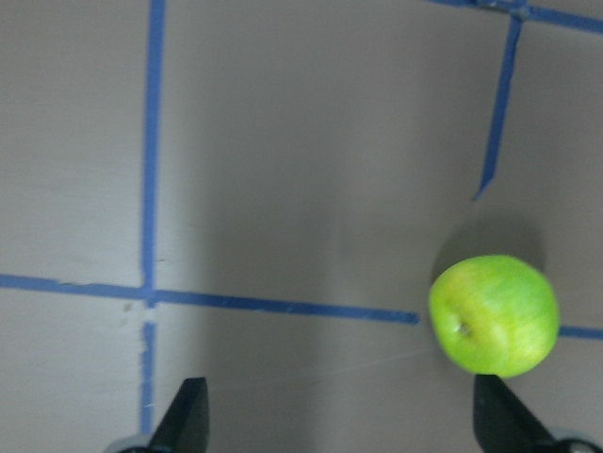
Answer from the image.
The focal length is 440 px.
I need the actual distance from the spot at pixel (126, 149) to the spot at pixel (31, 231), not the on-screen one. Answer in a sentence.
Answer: The distance is about 90 mm.
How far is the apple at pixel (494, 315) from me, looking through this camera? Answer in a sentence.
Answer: The camera is 287 mm from the apple at pixel (494, 315).
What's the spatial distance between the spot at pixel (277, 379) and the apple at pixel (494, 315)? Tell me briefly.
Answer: Close to 168 mm.
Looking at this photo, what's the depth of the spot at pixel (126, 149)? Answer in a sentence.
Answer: The camera is 302 mm from the spot at pixel (126, 149).
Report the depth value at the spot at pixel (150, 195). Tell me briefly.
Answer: About 309 mm from the camera.
